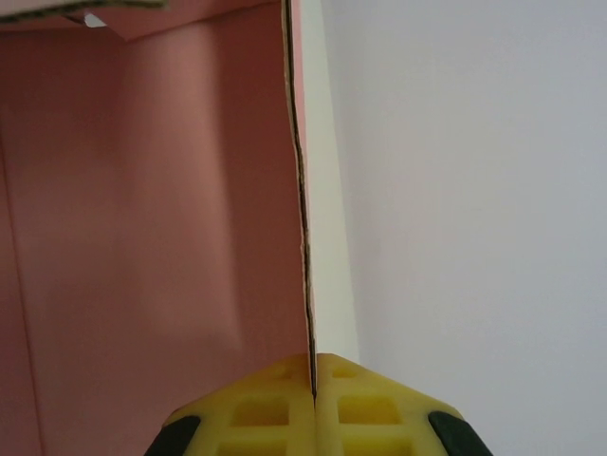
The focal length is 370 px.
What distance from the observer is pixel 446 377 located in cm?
51.6

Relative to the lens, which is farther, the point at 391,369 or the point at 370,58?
the point at 391,369

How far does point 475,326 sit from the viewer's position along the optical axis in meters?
0.477

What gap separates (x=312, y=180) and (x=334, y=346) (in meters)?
0.195

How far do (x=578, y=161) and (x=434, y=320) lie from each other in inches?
9.86

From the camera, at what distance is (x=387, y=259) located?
49.4 cm

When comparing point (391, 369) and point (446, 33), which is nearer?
point (446, 33)

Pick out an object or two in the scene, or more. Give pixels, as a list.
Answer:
- paper box (153, 210)

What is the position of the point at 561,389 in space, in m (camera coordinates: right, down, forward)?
(0.321, 0.201, 0.458)

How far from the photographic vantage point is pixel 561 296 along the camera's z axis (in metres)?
0.426

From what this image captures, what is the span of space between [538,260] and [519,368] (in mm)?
150

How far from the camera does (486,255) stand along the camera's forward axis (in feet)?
1.459

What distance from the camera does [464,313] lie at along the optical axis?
1.566 ft

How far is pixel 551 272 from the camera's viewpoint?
1.388ft

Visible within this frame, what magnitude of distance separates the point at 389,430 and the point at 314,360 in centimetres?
2.7

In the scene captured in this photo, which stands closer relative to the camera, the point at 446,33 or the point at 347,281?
the point at 446,33

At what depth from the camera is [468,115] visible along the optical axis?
40.7 cm

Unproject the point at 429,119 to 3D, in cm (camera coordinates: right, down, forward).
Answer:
(14.1, -12.4, 42.2)
